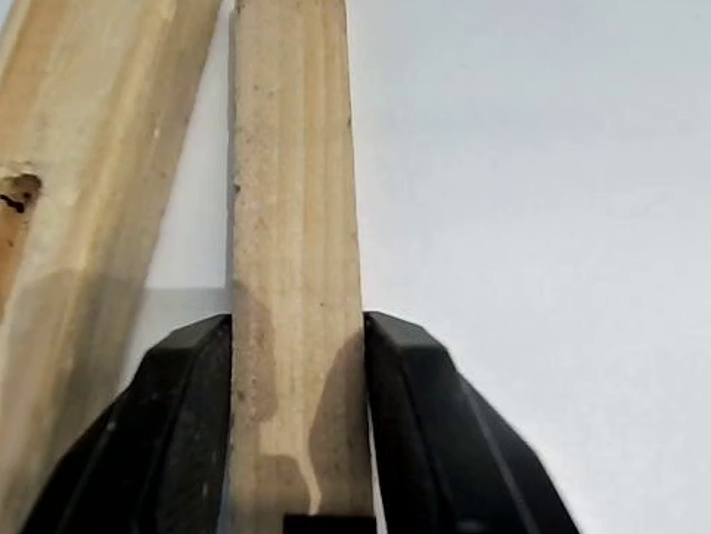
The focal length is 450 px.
estimated 3D distance, the short crossbar @ (289, 183) to point (12, 73): 72 mm.
line length point (126, 78) to point (455, 232): 89 mm.
lens-to-point (198, 251) distance: 118 mm.
